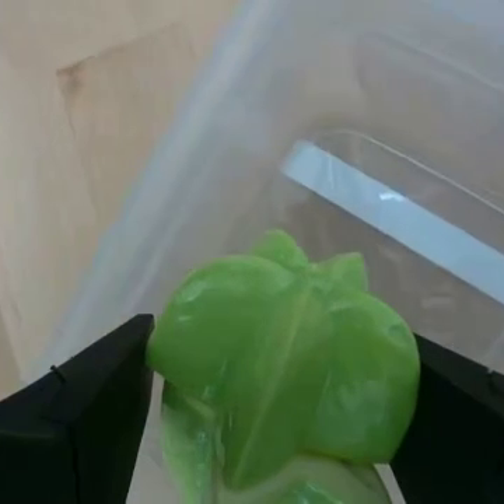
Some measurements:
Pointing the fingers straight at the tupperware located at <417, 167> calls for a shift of 5 cm to the right and 3 cm up.
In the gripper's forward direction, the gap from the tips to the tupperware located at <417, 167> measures 4 cm.
